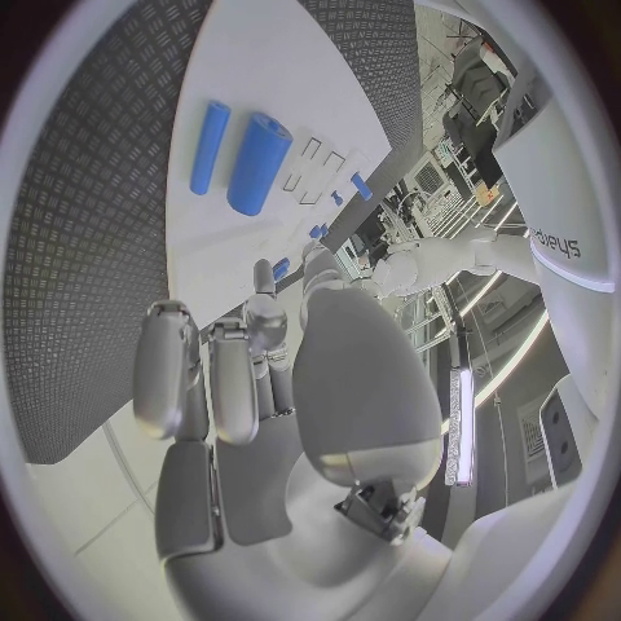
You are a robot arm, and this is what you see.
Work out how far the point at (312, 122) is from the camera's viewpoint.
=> 0.130 meters
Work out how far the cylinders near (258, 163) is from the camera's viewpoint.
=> 0.101 meters
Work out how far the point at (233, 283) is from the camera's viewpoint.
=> 0.293 meters
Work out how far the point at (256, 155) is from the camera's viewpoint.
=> 0.098 meters
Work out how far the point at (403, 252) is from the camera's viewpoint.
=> 0.405 meters
